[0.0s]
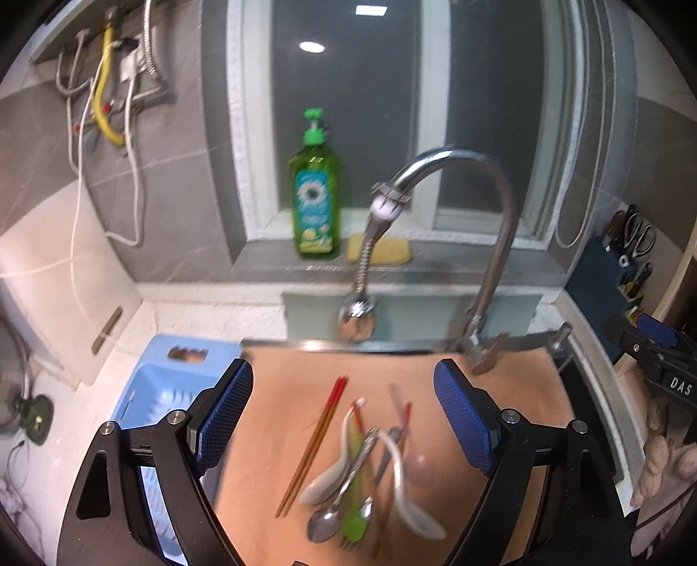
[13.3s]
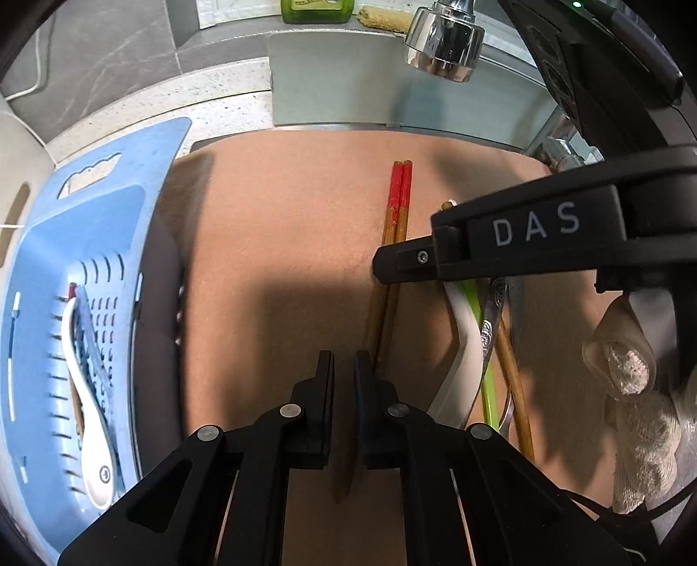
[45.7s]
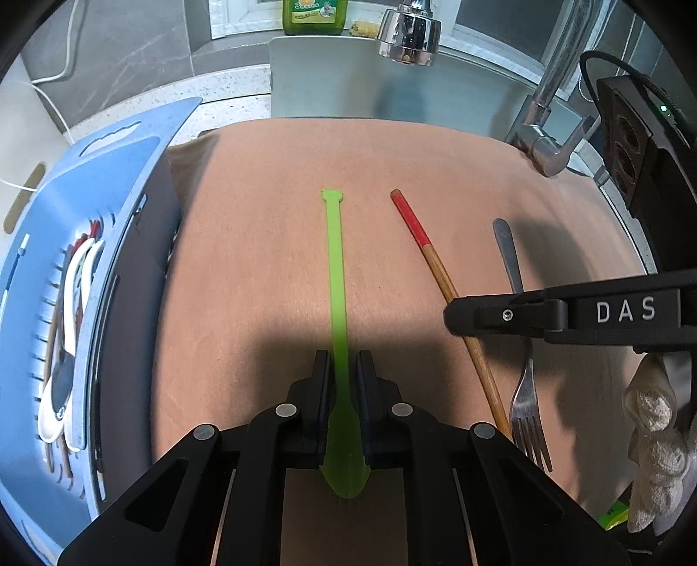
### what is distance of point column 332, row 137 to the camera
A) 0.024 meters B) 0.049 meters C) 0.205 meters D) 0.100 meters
C)

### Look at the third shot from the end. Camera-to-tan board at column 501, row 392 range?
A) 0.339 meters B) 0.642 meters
A)

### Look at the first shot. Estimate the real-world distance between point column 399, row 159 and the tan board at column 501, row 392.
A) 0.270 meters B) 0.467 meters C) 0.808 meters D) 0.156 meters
B)

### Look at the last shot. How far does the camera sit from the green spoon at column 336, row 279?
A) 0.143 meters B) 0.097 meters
A)

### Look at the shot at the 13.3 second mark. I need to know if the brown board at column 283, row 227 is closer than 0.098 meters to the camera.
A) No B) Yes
A)

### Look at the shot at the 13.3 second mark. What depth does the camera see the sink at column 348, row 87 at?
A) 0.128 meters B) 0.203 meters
B)

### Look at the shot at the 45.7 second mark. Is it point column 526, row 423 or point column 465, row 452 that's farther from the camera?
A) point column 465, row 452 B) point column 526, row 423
B)

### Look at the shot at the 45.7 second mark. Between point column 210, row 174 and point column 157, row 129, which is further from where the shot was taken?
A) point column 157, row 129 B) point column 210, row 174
B)

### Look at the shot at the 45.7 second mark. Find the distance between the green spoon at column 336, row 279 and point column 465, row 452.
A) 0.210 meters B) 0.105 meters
B)

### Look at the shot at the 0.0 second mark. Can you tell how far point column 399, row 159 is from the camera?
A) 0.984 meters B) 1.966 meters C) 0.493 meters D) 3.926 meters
C)

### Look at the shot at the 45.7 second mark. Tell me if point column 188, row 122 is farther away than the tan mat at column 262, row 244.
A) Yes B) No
A)

